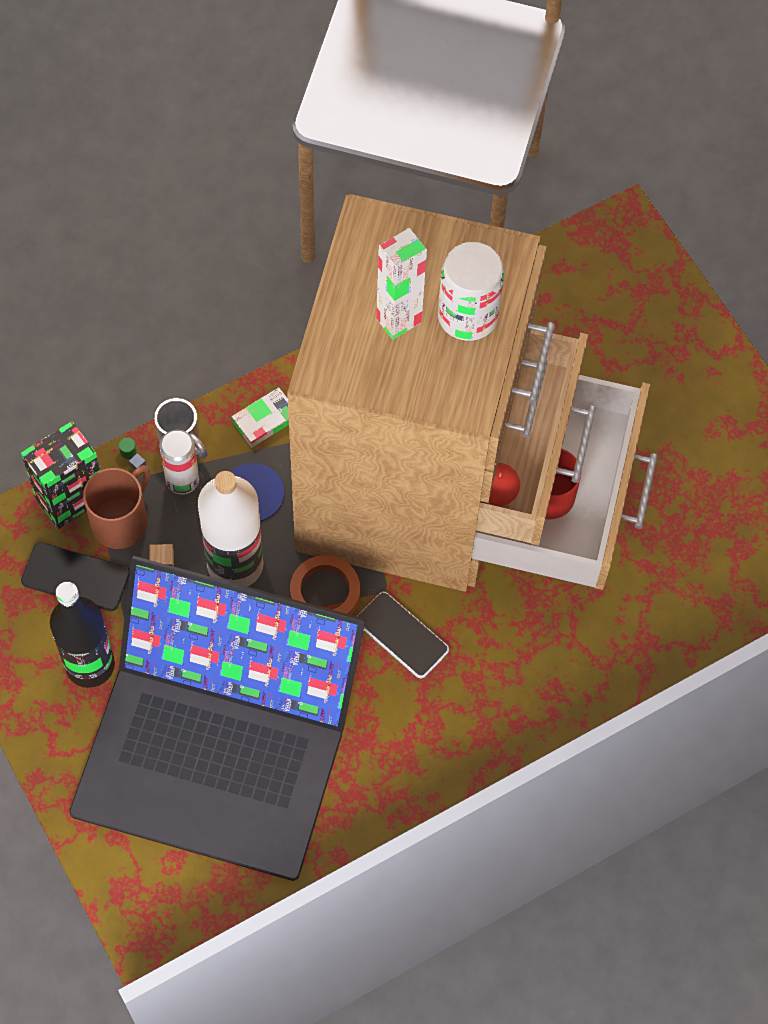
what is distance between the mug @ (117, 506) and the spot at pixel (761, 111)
Estimated: 6.3 feet.
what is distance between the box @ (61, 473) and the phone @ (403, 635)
Estimated: 1.9 feet.
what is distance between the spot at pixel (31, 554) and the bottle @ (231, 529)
Estimated: 1.3 feet.
